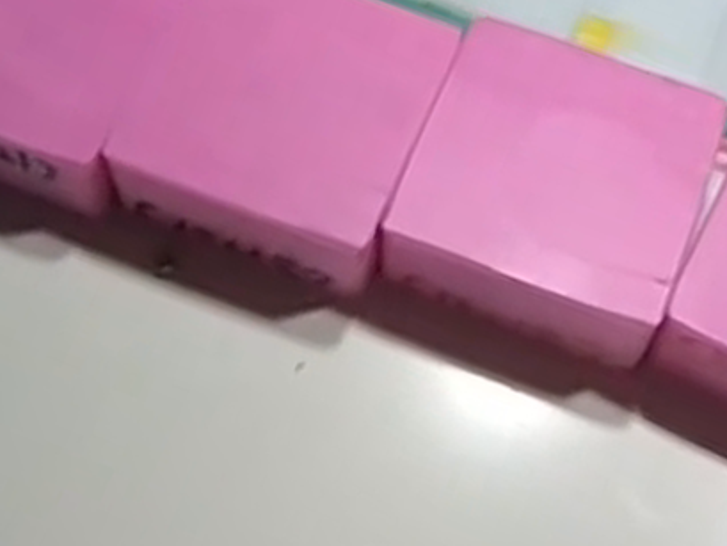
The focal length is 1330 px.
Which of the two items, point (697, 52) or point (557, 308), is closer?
point (557, 308)

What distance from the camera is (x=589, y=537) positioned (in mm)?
808

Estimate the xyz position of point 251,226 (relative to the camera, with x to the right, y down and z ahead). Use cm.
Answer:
(-2.7, -1.1, 31.6)

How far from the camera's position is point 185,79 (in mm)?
319

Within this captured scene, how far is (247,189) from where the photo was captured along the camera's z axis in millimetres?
311

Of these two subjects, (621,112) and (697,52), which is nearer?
(621,112)

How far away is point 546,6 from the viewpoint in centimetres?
36.7

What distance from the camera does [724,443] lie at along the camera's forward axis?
0.32m

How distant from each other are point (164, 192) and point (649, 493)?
55.2 centimetres

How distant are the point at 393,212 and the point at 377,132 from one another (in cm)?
2.1

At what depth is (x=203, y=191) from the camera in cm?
31.2

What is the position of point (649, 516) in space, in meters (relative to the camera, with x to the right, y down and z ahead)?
(0.172, 0.146, 0.802)

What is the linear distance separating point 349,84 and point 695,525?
0.55m

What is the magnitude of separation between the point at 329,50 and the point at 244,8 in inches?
0.98

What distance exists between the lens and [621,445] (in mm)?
806

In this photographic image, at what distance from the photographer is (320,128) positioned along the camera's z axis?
12.42 inches

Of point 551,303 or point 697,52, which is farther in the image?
point 697,52

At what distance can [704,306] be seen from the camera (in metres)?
0.30

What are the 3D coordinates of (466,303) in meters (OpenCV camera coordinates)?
(0.025, 0.007, 0.321)

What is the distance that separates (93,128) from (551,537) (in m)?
0.56

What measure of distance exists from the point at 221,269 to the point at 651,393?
110mm
